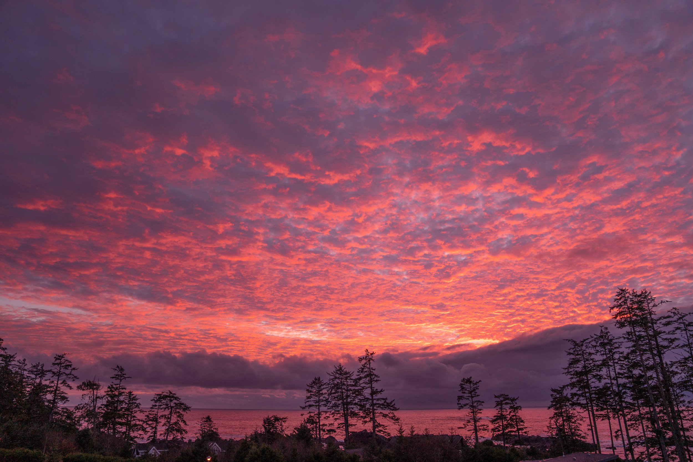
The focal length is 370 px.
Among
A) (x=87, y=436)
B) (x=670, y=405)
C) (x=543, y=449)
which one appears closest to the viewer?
(x=670, y=405)

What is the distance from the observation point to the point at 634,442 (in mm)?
38750

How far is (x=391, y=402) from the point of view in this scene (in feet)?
184

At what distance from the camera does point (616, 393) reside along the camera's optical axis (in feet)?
152

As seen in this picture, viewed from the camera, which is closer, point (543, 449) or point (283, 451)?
point (283, 451)

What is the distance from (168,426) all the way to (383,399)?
4081cm

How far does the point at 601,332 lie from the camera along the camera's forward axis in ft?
156

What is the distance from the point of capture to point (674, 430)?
34.3 metres

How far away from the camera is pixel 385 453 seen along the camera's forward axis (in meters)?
35.1

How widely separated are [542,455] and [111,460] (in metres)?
54.6

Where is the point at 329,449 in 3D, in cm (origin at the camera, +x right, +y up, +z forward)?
(-155, -2012, 3394)

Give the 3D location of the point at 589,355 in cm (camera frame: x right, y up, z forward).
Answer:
(3265, -1674, 4947)

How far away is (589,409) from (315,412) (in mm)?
43934

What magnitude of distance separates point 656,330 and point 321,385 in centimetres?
4834

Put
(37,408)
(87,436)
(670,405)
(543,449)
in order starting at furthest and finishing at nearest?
(543,449)
(37,408)
(87,436)
(670,405)

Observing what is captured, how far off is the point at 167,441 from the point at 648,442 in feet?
240

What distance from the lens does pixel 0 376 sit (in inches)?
2040

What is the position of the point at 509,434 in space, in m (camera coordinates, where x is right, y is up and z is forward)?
(29.28, -36.62, 66.31)

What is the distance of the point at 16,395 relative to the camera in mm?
52344

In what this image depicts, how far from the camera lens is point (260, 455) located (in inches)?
1266

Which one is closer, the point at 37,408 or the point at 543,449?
the point at 37,408

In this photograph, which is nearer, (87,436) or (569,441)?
(87,436)

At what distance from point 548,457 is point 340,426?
29965 mm
